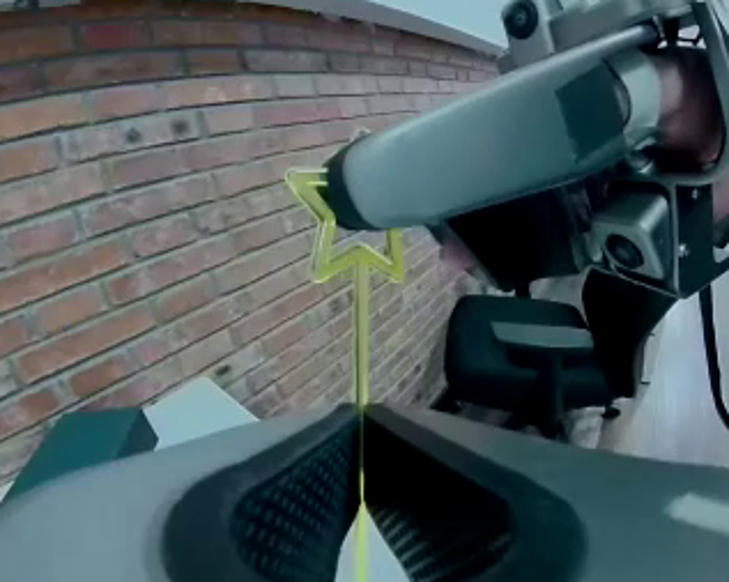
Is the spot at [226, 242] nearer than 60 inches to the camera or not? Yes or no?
yes

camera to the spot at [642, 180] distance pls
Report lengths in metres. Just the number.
0.117

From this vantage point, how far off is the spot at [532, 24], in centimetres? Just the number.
11.3

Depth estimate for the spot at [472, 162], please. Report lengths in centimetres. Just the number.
7.3

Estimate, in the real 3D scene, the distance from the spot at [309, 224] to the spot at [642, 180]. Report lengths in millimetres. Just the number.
700

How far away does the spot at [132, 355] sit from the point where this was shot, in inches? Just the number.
20.4

